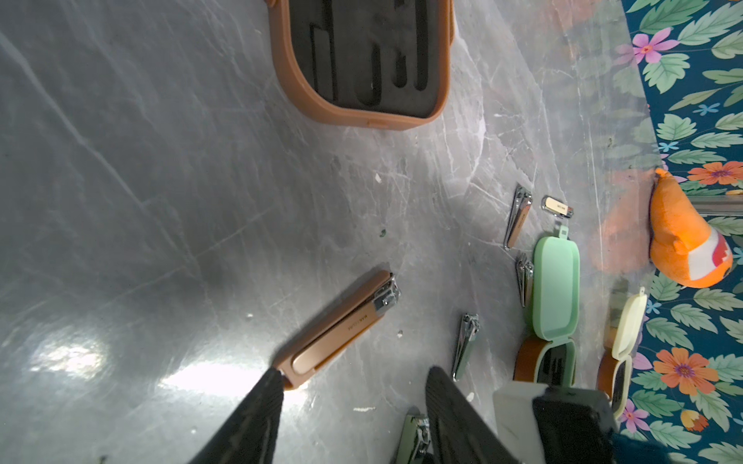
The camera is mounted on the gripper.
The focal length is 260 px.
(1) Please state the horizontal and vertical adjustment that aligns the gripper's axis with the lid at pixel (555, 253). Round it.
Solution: 0.24m to the right and 0.07m down
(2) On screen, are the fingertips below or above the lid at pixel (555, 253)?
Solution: below
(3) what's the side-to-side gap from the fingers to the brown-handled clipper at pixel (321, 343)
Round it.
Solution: 0.02m to the left
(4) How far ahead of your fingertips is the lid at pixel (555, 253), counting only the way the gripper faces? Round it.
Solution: 0.20m
